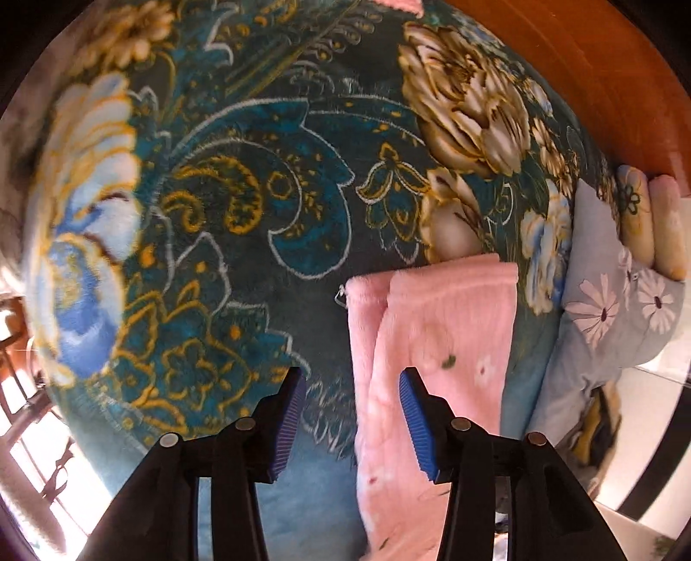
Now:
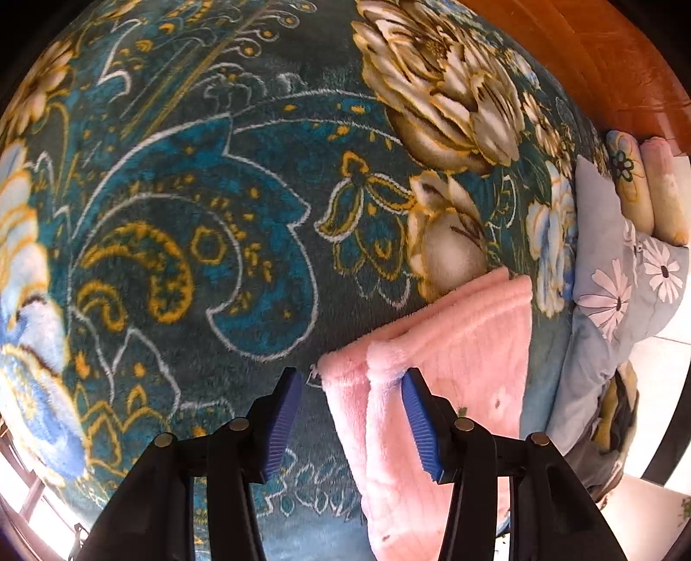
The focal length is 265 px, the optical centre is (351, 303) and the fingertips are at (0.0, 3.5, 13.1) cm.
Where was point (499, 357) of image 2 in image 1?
[485, 322]
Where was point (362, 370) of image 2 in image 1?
[379, 294]
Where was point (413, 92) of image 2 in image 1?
[438, 107]
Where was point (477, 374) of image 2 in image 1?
[466, 330]
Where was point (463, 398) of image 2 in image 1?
[453, 347]
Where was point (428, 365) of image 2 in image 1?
[427, 306]
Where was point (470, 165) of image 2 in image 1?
[477, 170]
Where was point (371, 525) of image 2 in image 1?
[363, 459]
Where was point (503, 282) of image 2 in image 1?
[494, 262]
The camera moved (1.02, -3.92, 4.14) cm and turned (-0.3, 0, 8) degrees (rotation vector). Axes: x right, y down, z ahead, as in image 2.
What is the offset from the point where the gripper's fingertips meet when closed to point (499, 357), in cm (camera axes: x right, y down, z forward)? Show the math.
Same point in image 1: (485, 322)
Lens distortion: too large to triangulate
Depth by eye ≈ 16.9 cm
Right of the camera ≈ 10.8 cm
Down from the camera ≈ 4.0 cm
From the fingertips = (right, down, depth) - fingertips = (10.8, 4.0, 16.9) - (0.0, 3.5, 13.1) = (10.8, 0.5, 3.8) cm
If I closed now, would that point be between the fingertips? no
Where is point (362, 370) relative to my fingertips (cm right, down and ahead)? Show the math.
Same point in image 1: (379, 294)
Lens distortion: small
Corrected for the turn = (379, 294) rotated by (0.3, 0, -8) degrees = (377, 289)
Shift in y = 289 - 370 = -81 px
Pixels from centre = 289 - 303 = -14 px
Depth = (focal length × move down - pixels from centre × move ahead) / shift = (265 × (-3.92) - (-14) × 4.14) / (-81) = (-1038.8 - (-57.96)) / (-81) = -980.84 / (-81) = 12.1 cm
Right of the camera = (x - centre x) × depth / focal length = (362 - 351) × 12.1 / 265 = 0.5 cm
Down from the camera = (y - centre y) × depth / focal length = (370 - 303) × 12.1 / 265 = 3.1 cm
From the fingertips = (right, down, depth) - fingertips = (0.5, 3.1, 12.1) - (0.0, 3.5, 13.1) = (0.5, -0.4, -1.0) cm
If I closed now, would that point be between the fingertips? yes
